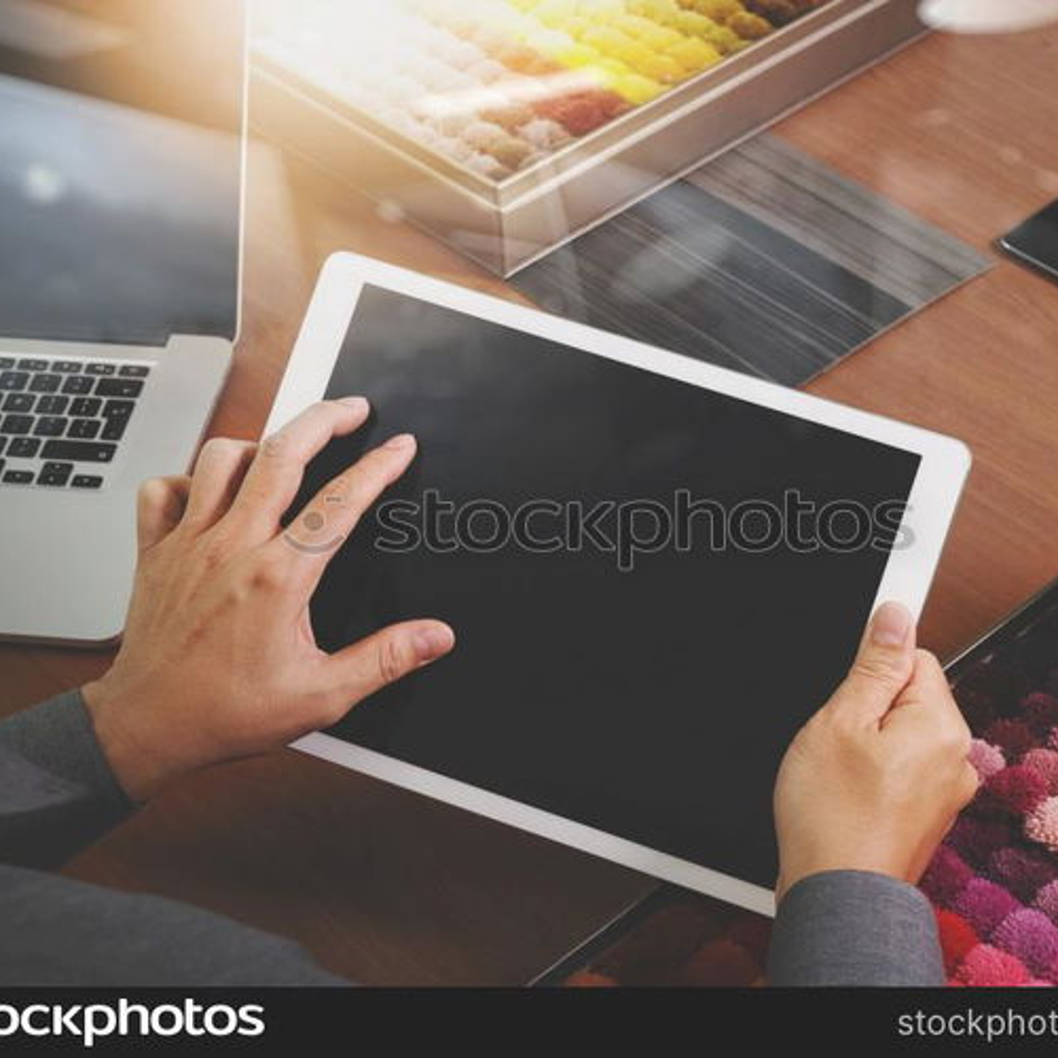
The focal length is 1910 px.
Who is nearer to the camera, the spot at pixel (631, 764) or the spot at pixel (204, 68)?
The spot at pixel (631, 764)
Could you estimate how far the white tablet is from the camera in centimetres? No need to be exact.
90 centimetres
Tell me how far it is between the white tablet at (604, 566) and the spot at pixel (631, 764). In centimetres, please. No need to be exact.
10 centimetres
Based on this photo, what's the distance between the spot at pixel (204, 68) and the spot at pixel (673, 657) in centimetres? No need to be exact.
41 centimetres
